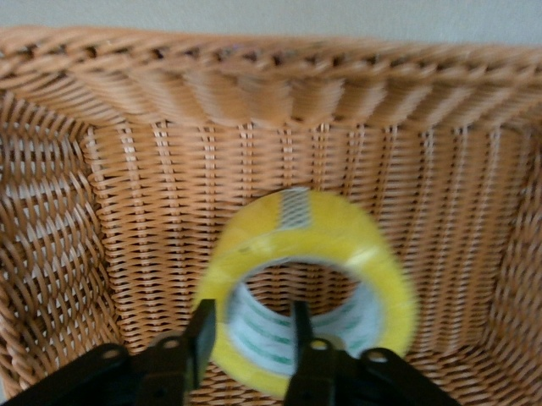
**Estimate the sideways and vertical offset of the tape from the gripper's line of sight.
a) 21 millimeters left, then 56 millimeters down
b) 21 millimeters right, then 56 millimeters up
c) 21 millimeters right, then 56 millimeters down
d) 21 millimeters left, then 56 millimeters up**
b)

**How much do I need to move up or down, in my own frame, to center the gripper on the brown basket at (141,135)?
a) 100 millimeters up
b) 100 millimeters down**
a)

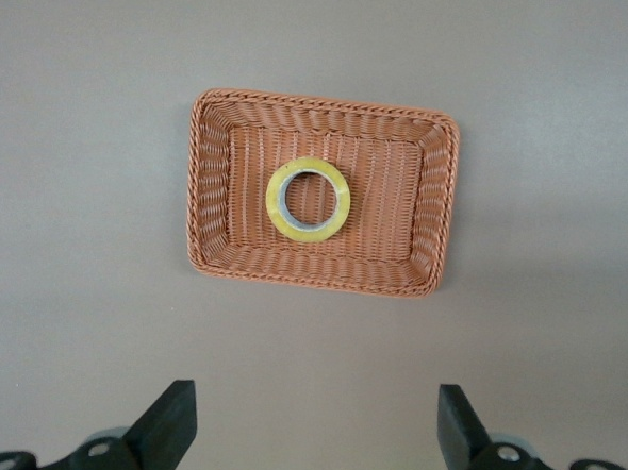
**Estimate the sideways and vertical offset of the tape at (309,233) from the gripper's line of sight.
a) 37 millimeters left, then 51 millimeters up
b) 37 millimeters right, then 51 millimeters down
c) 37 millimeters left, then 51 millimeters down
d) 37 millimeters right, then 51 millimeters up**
a)

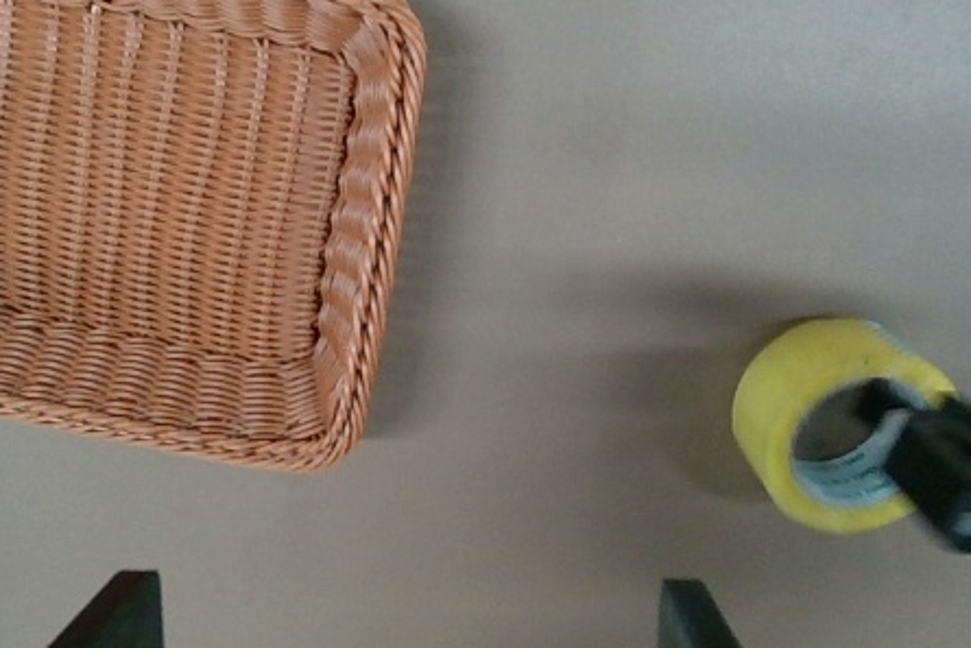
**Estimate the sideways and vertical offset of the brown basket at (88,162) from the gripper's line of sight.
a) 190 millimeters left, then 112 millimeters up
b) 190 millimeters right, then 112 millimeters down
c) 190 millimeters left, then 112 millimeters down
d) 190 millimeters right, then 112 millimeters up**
a)

